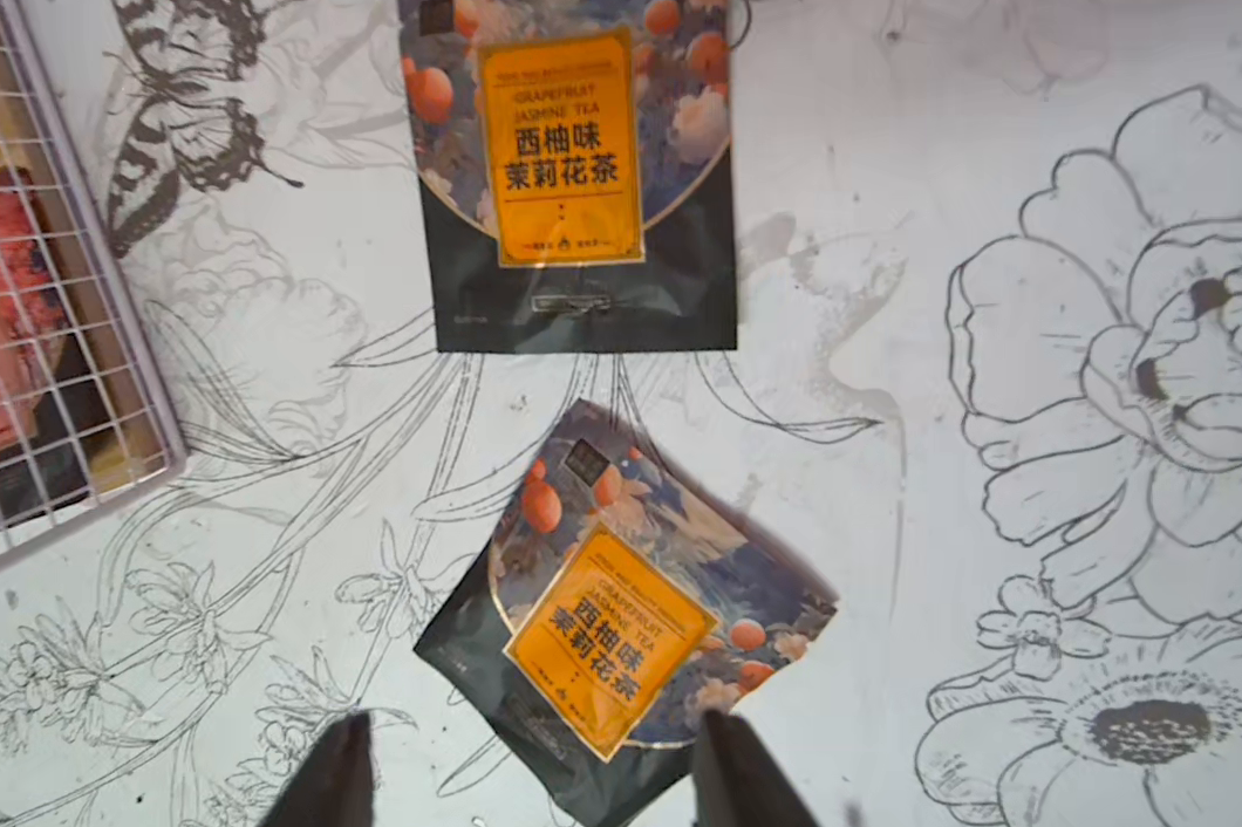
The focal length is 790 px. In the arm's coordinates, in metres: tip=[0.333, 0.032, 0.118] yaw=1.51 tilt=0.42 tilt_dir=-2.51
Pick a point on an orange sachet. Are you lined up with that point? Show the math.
Orange sachet: pixel (627, 629)
Spot straight below the gripper: (656, 474)
Gap right in the picture ≈ -0.006 m
Gap up in the picture ≈ -0.037 m
Picture right, in the arm's axes = (cos(yaw), sin(yaw)) = (cos(1.51), sin(1.51)) = (0.061, 0.998)
Picture up, in the arm's axes = (-sin(yaw), cos(yaw)) = (-0.998, 0.061)
Move = gap right × picture right + gap up × picture up = -0.006 × (0.061, 0.998) + (-0.037) × (-0.998, 0.061) = (0.037, -0.008) m
New position = tip + move = (0.333, 0.032) + (0.037, -0.008) = (0.370, 0.024) m
Length of the move = √(0.037² + (-0.008)²) = 0.038 m
Lined up (within 0.02 m)? 0.038 ≥ 0.02, so no
